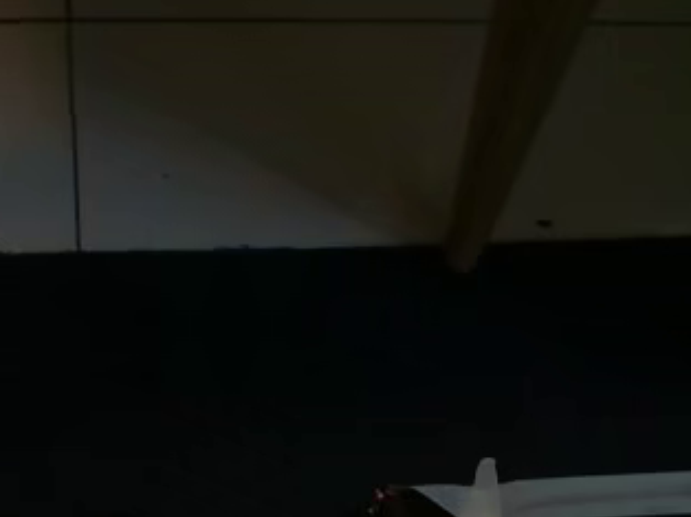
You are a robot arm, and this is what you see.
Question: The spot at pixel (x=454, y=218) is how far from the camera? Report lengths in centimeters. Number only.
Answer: 57.3

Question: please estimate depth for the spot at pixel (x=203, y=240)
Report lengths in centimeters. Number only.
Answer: 61.6

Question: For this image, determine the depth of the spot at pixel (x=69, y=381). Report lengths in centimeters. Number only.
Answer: 57.4

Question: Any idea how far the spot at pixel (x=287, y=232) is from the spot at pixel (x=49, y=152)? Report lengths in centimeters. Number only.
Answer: 17.6

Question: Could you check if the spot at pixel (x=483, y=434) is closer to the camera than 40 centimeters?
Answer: no

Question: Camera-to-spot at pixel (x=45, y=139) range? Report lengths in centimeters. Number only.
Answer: 62.2

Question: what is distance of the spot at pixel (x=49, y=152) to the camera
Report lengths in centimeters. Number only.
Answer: 62.0

